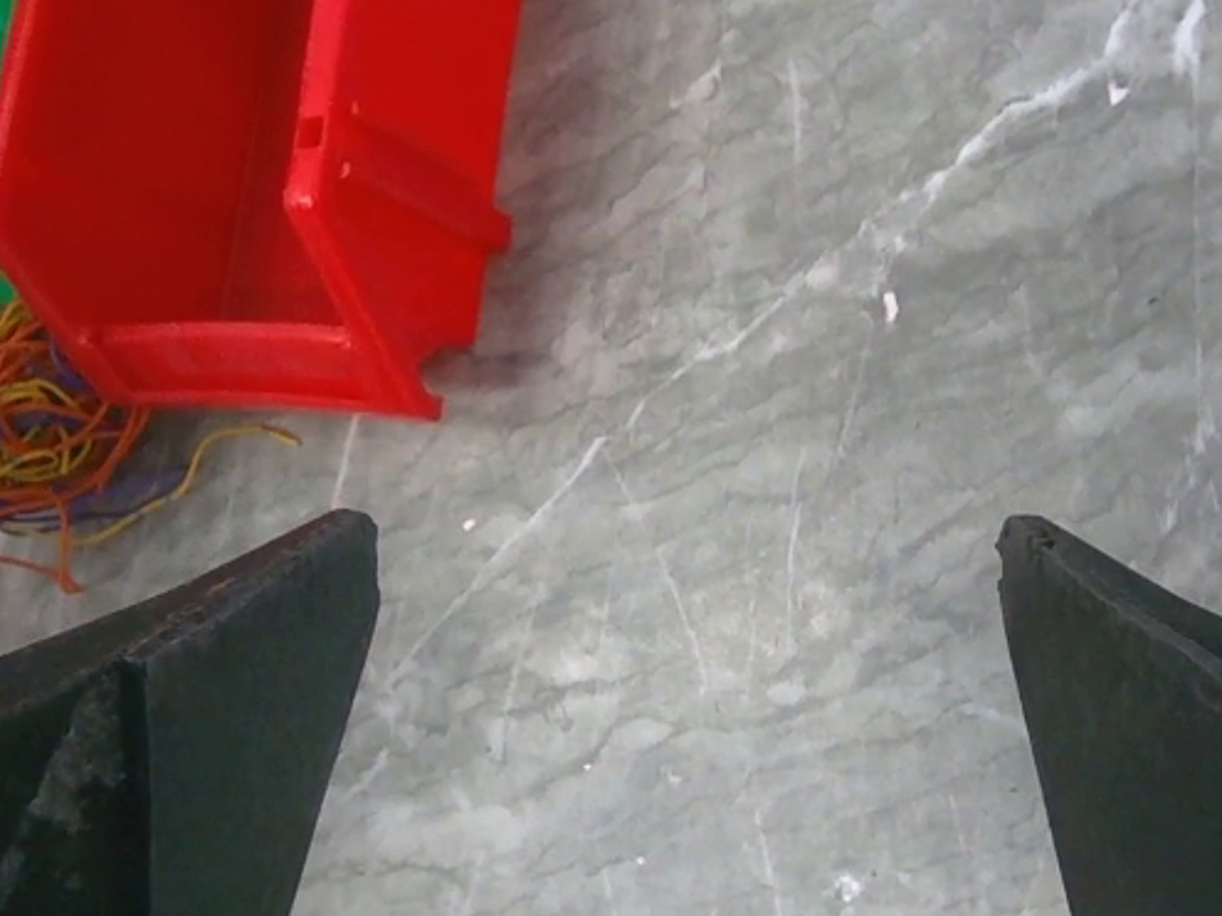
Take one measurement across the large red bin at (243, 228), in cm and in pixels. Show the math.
Physical size ≈ 13.0 cm
Edge pixels: (3, 64), (499, 134)
Size in pixels = √((499 − 3)² + (134 − 64)²) = 501 px
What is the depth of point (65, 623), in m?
0.35
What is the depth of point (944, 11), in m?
0.27
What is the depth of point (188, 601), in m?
0.10
